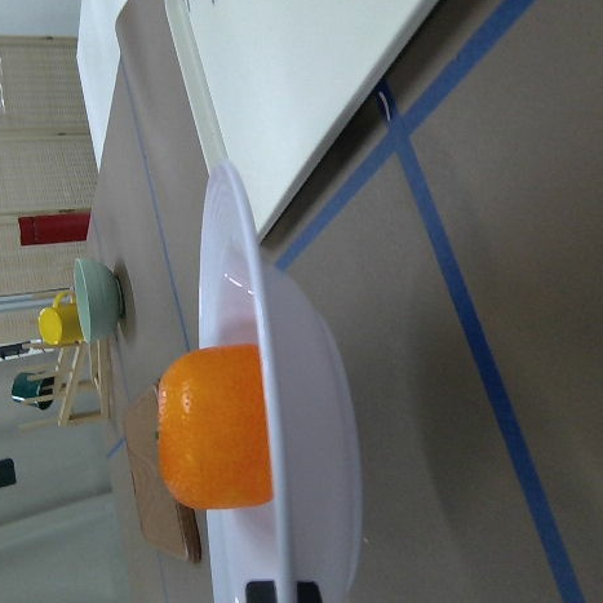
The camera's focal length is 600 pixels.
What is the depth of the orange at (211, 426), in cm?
20.0
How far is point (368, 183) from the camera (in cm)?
29.1
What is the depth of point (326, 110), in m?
0.311
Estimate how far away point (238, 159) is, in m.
0.428
